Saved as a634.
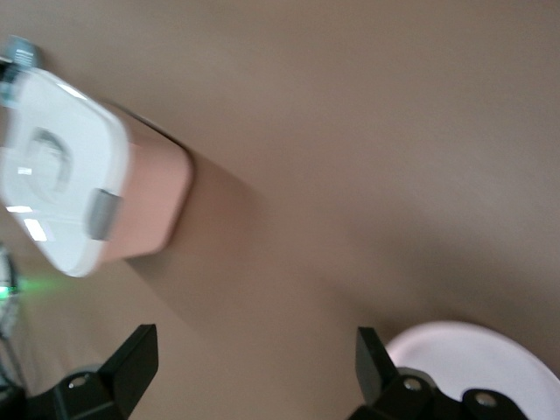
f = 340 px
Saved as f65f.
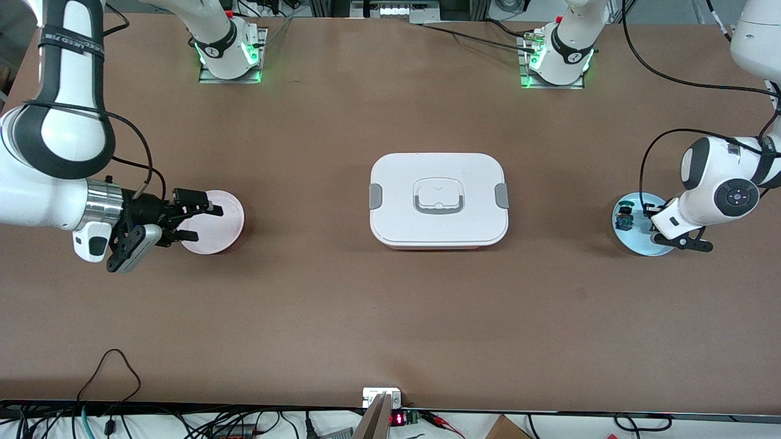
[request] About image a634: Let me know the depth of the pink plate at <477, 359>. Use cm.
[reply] The distance between the lens and the pink plate at <477, 359> is 33.8 cm.
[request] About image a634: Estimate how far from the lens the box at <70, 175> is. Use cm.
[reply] The box at <70, 175> appears at a camera distance of 48.3 cm.
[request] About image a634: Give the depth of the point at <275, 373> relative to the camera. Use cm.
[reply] The point at <275, 373> lies at roughly 46.2 cm from the camera.
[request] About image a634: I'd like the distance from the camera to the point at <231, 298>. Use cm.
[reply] Measured from the camera, the point at <231, 298> is 50.3 cm away.
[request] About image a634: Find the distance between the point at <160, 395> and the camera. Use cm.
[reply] From the lens, the point at <160, 395> is about 57.8 cm away.
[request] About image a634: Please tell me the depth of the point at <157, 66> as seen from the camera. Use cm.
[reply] Seen from the camera, the point at <157, 66> lies at a depth of 59.8 cm.
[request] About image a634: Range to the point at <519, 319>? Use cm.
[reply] Looking through the camera, the point at <519, 319> is about 32.4 cm away.
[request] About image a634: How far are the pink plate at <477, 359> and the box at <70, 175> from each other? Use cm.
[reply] The distance from the pink plate at <477, 359> to the box at <70, 175> is 55.9 cm.
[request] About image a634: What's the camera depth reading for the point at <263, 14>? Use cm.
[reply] Looking through the camera, the point at <263, 14> is about 48.2 cm away.
